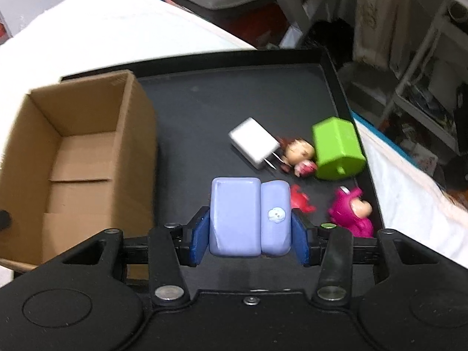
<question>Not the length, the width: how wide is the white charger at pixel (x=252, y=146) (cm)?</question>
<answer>I'd estimate 5.1 centimetres.</answer>
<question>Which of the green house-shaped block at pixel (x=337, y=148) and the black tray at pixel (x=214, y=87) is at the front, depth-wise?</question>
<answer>The green house-shaped block is closer to the camera.</answer>
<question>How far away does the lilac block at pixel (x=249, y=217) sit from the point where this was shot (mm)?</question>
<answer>120 millimetres, roughly.</answer>
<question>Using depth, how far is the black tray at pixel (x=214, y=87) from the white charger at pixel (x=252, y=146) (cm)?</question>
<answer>Estimated: 11.0 centimetres.</answer>
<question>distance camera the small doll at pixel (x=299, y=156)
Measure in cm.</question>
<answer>That's 27.3 centimetres.</answer>
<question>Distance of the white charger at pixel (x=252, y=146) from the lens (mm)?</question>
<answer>Estimated at 286 millimetres.</answer>
